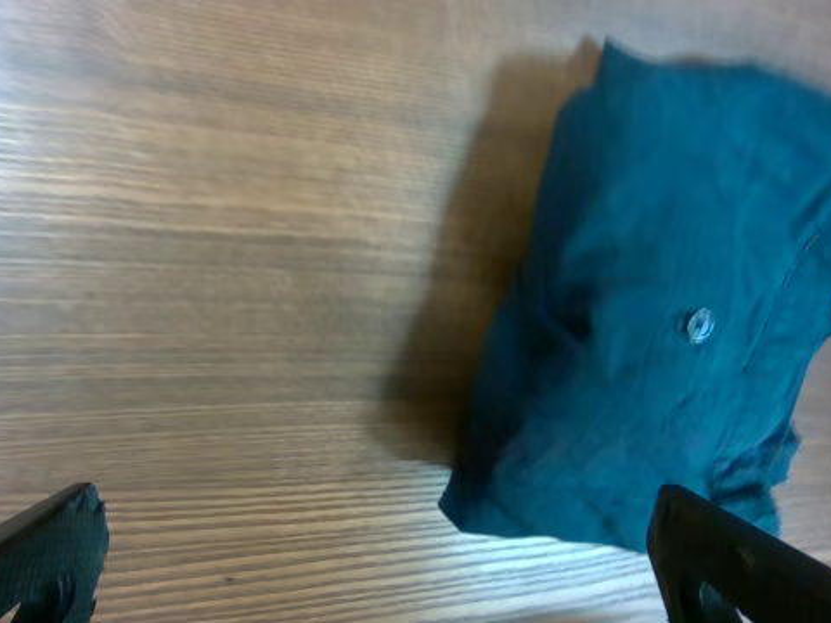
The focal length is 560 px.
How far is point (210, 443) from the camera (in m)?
0.26
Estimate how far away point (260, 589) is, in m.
0.29
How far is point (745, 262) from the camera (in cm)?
26.2
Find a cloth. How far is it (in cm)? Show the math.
Pixel: (733, 187)
Endpoints: (623, 547), (775, 74)
Span in the image = √((775 − 623)² + (547 − 74)²) = 497 px
Actual span ≈ 24.0 cm
Distance from the camera = focal length × actual span ÷ span in the image = 560 × 24.0 ÷ 497 = 27.0 cm
